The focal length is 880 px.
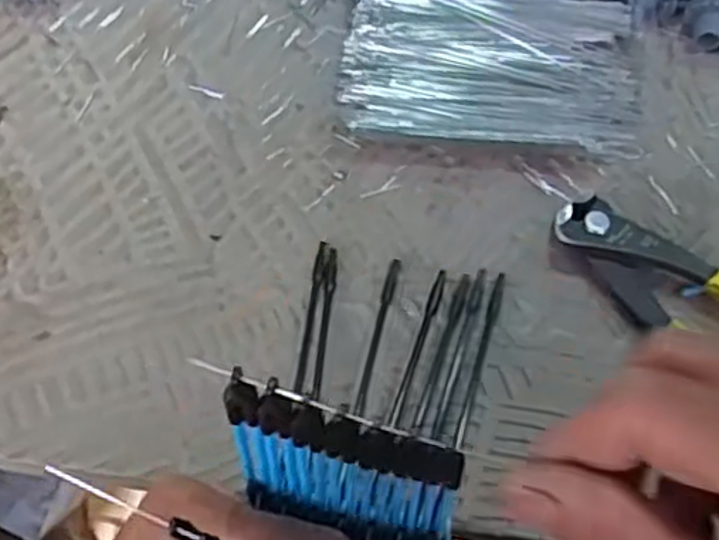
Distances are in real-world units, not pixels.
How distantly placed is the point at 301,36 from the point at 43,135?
12.7cm

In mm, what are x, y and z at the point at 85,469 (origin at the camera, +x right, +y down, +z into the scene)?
(-102, 75, 333)

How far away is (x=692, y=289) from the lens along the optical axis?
35.1cm

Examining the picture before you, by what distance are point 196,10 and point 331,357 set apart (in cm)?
19.6

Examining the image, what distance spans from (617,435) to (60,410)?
22.9 cm

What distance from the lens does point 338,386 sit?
0.332 meters

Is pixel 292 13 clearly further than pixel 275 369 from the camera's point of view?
Yes

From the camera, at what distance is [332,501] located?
256 millimetres

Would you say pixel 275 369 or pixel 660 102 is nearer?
pixel 275 369

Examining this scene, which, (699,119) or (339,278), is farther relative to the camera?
(699,119)

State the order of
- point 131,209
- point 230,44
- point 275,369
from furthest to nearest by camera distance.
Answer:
point 230,44 > point 131,209 > point 275,369

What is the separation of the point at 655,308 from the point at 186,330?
0.186m

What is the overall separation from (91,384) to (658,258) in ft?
0.746

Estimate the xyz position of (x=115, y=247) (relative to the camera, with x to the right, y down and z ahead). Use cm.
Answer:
(-10.1, -0.9, 36.5)

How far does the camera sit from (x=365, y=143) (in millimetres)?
391

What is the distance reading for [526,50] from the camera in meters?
0.397

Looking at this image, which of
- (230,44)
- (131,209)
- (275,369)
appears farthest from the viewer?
(230,44)

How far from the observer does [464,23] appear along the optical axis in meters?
0.401

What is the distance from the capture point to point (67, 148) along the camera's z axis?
1.274 ft

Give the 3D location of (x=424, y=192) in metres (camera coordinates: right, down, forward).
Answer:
(0.028, -0.034, 0.377)

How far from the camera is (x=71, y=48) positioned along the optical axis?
1.359ft

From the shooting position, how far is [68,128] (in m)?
0.394

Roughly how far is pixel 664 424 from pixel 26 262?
0.276 m
